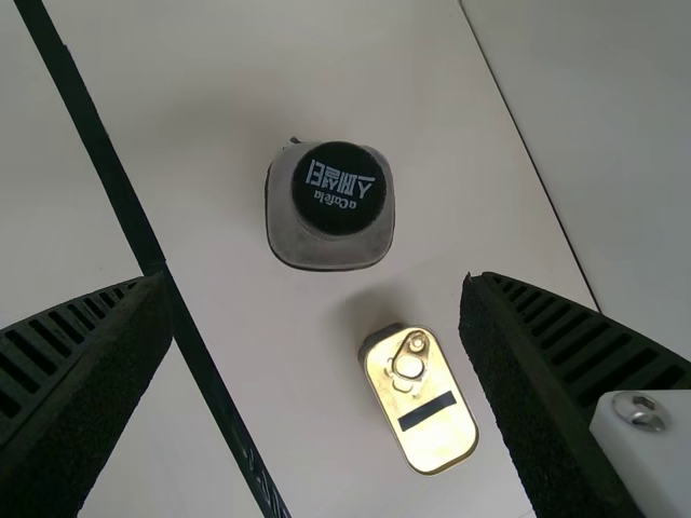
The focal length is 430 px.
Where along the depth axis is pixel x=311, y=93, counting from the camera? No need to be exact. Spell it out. thirty-four centimetres
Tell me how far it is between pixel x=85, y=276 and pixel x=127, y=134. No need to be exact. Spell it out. eleven centimetres
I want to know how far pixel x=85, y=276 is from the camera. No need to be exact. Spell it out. thirty-two centimetres
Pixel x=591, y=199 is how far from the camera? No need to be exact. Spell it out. thirty-one centimetres
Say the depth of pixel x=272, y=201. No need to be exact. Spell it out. twenty-one centimetres
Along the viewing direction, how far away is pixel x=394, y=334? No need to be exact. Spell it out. twenty-nine centimetres
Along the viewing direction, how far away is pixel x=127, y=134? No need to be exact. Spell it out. thirty-two centimetres
